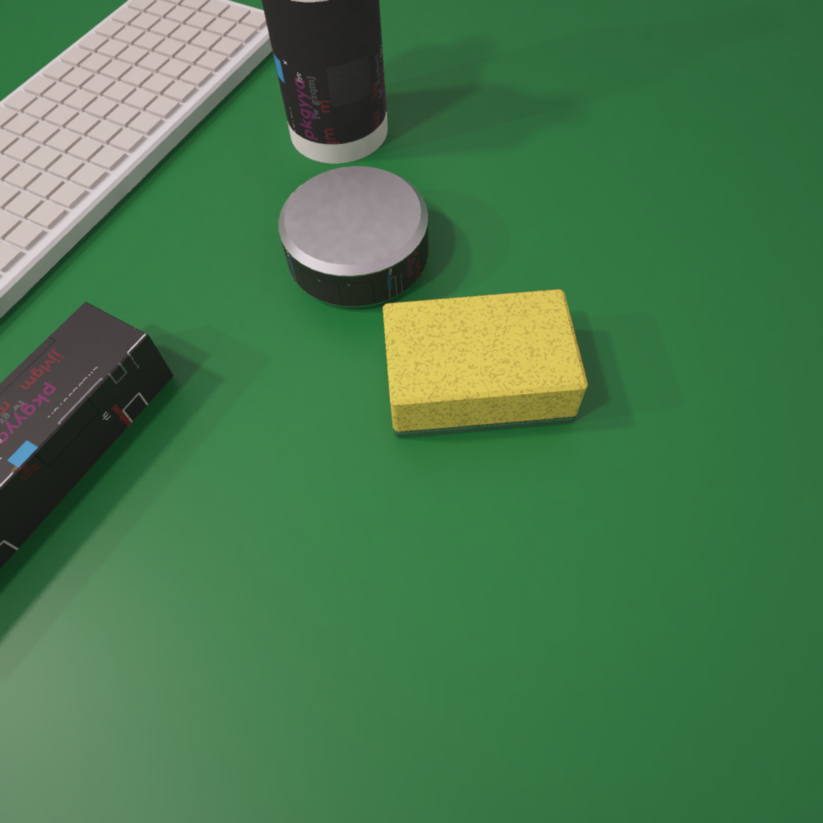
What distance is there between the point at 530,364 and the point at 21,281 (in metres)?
0.298

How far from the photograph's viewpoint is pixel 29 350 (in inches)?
14.88

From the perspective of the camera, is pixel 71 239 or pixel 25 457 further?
pixel 71 239

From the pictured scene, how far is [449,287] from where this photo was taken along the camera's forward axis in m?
0.392

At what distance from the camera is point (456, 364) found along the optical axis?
12.67 inches

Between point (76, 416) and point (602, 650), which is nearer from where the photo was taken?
point (602, 650)

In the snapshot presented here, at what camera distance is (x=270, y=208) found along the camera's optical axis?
0.429m

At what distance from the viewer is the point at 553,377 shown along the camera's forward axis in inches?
12.46

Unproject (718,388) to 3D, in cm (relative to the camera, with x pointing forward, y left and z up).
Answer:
(35.3, -16.2, 1.2)

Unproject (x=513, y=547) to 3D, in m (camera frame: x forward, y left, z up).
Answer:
(0.313, -0.048, -0.064)

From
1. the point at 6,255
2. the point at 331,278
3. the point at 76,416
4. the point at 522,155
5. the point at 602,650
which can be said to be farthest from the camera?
the point at 522,155

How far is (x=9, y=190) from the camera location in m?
0.419

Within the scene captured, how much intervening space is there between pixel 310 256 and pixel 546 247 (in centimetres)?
14.4

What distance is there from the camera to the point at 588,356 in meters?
0.365

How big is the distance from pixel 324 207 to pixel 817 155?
327mm

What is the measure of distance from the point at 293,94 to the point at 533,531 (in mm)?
300

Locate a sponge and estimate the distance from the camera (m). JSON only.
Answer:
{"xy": [482, 363], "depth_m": 0.322}

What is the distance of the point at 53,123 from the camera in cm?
45.3
